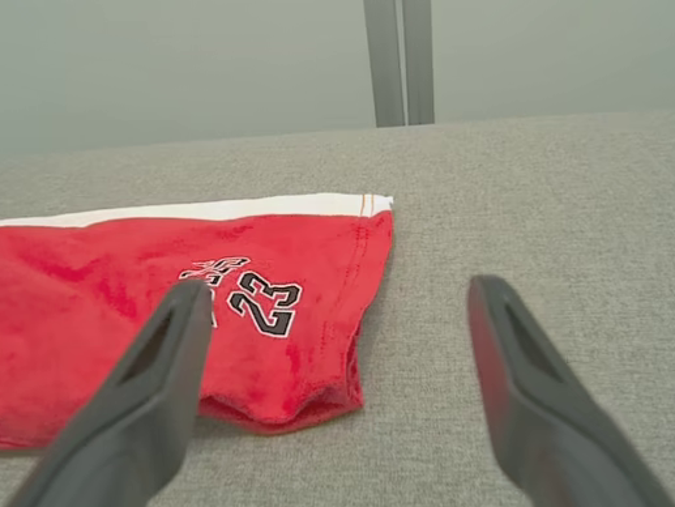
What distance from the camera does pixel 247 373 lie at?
0.256 metres

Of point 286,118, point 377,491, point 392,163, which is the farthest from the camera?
point 286,118

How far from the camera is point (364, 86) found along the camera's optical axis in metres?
0.801

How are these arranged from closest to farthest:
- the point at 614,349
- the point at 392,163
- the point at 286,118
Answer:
the point at 614,349 → the point at 392,163 → the point at 286,118

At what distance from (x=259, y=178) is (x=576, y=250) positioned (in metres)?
0.214

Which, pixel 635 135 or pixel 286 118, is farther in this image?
pixel 286 118

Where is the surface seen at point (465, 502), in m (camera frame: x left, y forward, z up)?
(-0.044, 0.222, -0.085)

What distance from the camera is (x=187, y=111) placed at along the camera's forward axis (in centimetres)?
84.3

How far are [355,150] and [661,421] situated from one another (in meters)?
0.288

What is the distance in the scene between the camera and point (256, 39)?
2.565 feet

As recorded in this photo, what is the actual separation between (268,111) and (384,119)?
0.150 meters

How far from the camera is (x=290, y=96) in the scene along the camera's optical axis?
81.6 centimetres

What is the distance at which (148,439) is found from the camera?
8.2 cm

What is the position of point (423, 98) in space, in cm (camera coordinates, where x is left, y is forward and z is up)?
(-10.7, 80.3, 19.2)

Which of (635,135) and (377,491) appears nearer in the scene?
(377,491)

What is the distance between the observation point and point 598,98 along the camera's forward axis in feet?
2.552

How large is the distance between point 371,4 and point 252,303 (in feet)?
1.815

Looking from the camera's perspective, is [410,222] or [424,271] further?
[410,222]

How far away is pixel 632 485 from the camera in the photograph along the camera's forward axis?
0.070 meters

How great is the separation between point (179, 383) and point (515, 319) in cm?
5.0

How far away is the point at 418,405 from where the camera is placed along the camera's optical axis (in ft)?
0.836

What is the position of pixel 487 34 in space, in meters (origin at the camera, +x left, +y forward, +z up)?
(-0.175, 0.752, 0.254)

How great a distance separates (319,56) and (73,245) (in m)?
0.520
